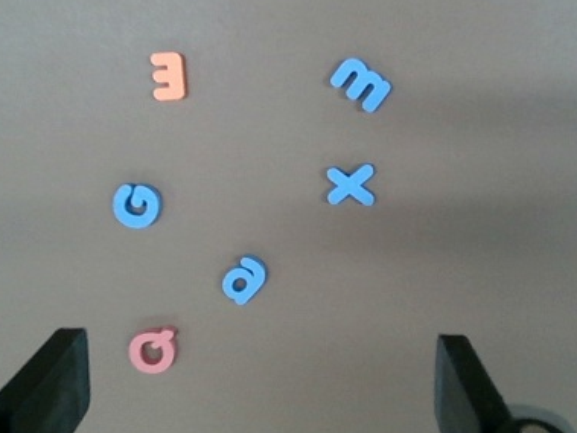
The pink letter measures 3 cm across.
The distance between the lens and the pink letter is 43 cm.
